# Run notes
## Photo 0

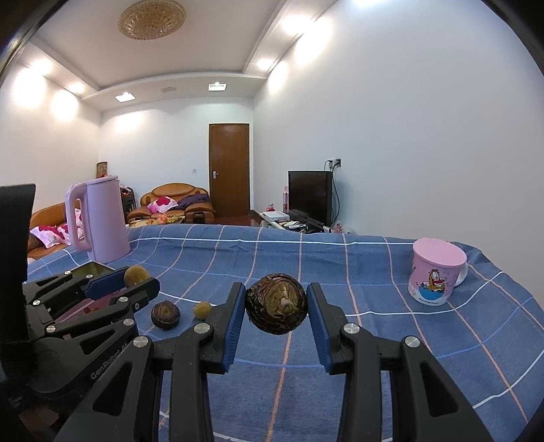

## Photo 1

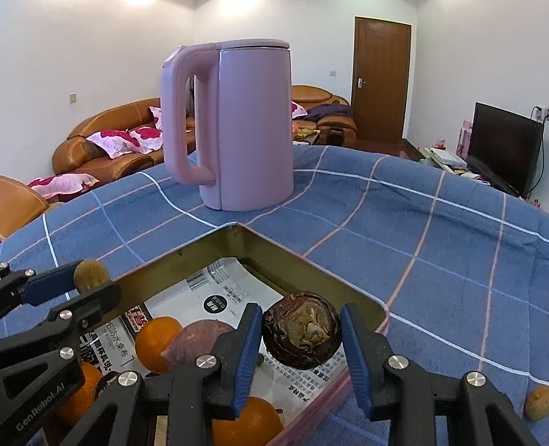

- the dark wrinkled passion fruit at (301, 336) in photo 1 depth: 102 millimetres
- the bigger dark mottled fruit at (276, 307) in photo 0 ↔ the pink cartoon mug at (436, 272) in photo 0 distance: 272 millimetres
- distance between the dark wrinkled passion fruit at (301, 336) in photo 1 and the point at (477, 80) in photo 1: 2578 millimetres
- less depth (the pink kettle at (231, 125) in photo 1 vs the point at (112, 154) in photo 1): The pink kettle at (231, 125) in photo 1
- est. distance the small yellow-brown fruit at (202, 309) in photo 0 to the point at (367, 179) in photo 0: 1391 millimetres
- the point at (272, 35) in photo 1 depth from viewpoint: 3410 millimetres
